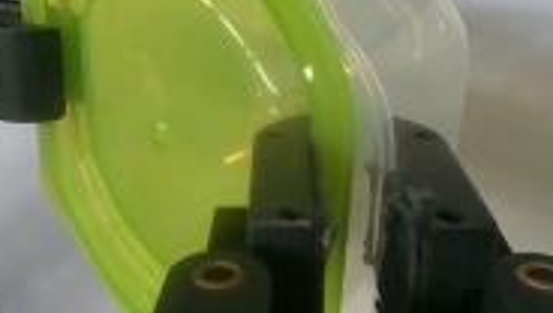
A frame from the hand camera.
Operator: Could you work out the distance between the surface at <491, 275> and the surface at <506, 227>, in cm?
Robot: 16.7
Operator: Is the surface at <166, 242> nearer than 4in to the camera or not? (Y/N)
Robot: N
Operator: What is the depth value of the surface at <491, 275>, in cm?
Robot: 7.4
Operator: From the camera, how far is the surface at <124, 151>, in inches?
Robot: 6.4
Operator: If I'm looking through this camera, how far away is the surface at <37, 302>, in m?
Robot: 0.370
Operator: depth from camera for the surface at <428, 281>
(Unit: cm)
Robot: 7.7
